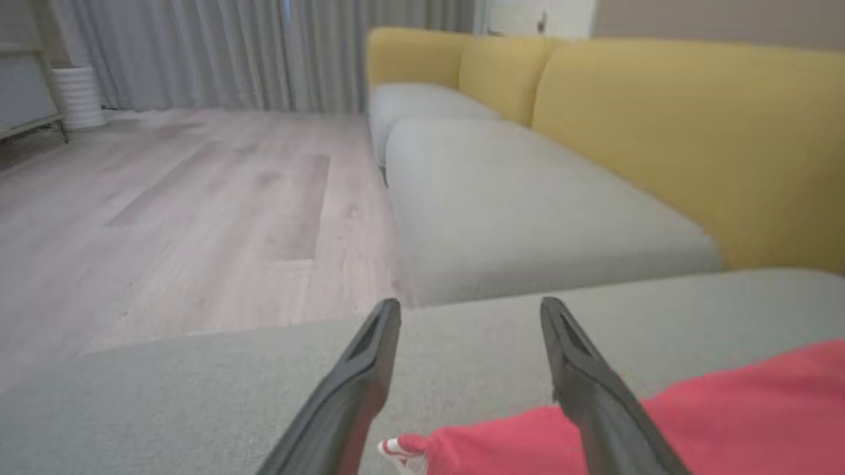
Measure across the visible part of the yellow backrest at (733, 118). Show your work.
Physical span ≈ 44.1 cm
Edges: (721, 253), (740, 45)
Span in pixels = √((740 − 721)² + (253 − 45)²) = 209 px
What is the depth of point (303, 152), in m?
2.042
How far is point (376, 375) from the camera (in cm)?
8.0
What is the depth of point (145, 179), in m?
1.554
